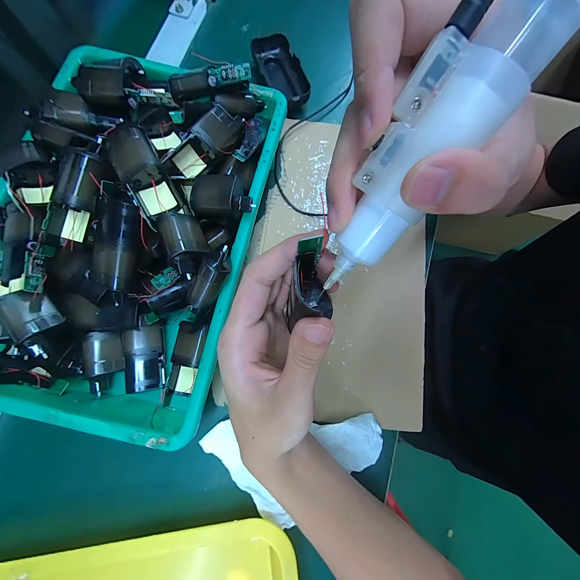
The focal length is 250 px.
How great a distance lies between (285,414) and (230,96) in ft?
1.004

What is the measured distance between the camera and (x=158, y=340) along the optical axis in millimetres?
263

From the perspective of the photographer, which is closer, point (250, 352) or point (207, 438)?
point (250, 352)

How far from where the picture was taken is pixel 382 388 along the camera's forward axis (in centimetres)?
27.2

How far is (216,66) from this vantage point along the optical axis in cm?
24.9

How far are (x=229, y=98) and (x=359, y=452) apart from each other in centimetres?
38.2

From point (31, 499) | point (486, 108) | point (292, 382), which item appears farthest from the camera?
point (31, 499)

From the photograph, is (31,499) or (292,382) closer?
(292,382)

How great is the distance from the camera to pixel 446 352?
1.098ft

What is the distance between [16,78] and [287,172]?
880mm

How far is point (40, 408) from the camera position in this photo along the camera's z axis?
0.203m

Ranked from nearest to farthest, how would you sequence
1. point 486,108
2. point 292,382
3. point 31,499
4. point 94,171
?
point 486,108, point 292,382, point 94,171, point 31,499

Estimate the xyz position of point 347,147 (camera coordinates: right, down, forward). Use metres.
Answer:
(0.024, -0.060, 0.107)

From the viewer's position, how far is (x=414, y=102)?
9.2 centimetres

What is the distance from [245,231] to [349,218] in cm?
15.1

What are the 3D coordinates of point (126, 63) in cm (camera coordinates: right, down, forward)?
(-16.5, -22.9, 25.6)

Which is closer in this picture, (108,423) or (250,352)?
(250,352)

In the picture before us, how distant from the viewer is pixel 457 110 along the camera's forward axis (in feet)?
0.286

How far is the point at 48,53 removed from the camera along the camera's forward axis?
0.584 m

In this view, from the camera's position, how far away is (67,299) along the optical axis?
0.244m

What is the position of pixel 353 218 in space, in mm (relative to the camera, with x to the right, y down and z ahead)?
(28, -32, 113)

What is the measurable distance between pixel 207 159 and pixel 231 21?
11.71 inches

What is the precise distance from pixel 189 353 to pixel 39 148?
9.48 inches
